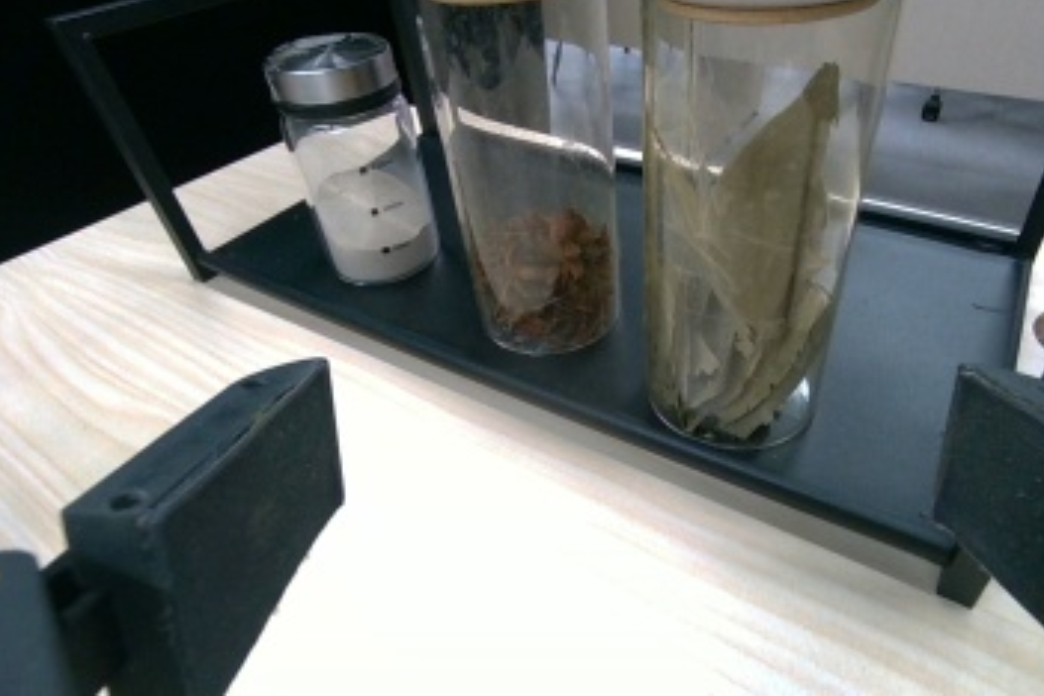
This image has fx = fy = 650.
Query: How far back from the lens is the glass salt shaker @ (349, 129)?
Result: 28.1 centimetres
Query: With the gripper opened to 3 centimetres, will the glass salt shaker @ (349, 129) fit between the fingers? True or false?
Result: false
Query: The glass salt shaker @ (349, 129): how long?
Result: 11.5 centimetres
